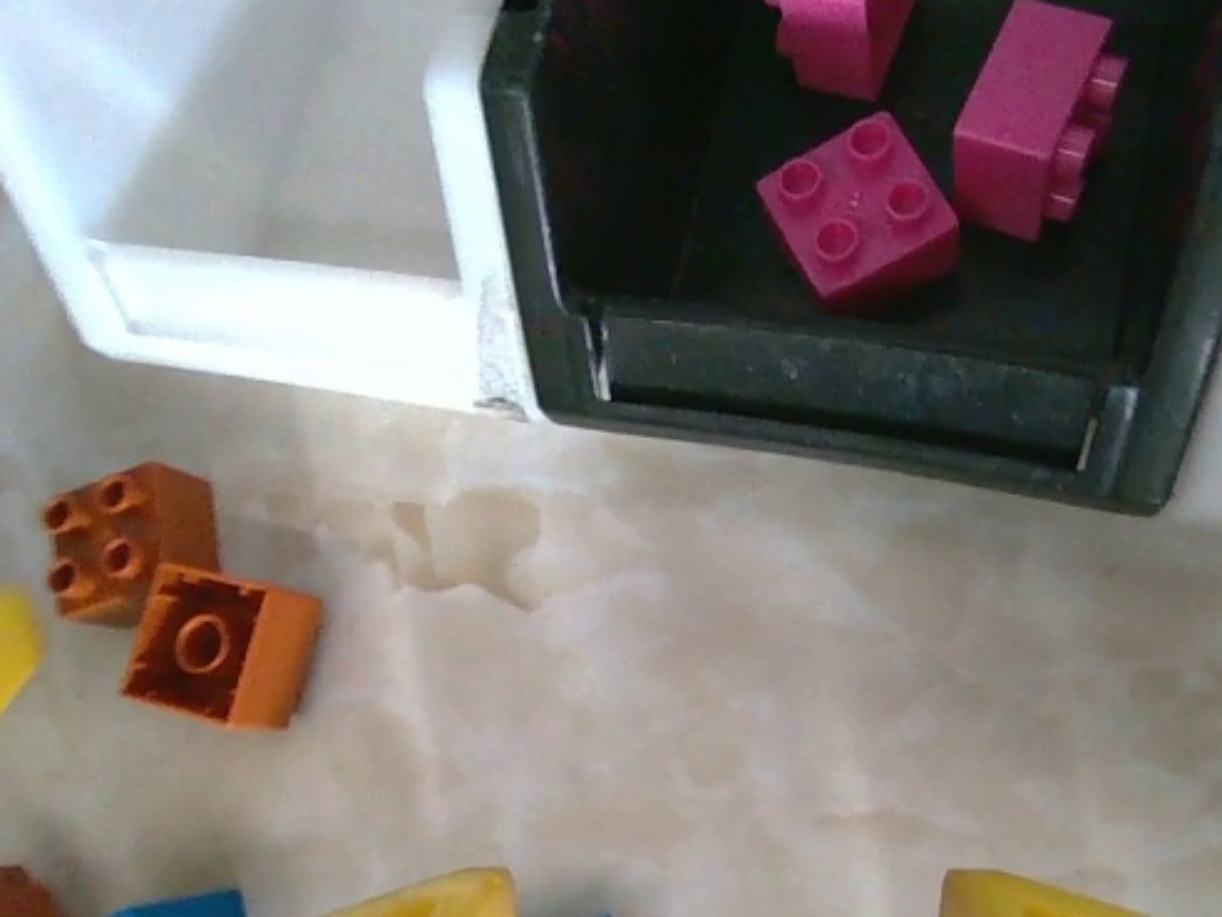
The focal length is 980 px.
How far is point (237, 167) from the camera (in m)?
0.26
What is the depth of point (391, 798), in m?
0.22
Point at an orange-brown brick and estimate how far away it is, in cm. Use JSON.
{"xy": [145, 515], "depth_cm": 23.0}
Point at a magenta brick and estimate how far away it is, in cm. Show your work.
Position in the image: (1034, 118)
Edges: (971, 93), (1098, 144)
Span in the image = sqrt((1098 - 971)^2 + (144 - 93)^2) = 137 px
Physical span ≈ 2.6 cm
Distance = focal length * physical span / span in the image = 980 * 2.6 / 137 = 18.6 cm
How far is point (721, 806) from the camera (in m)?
0.20
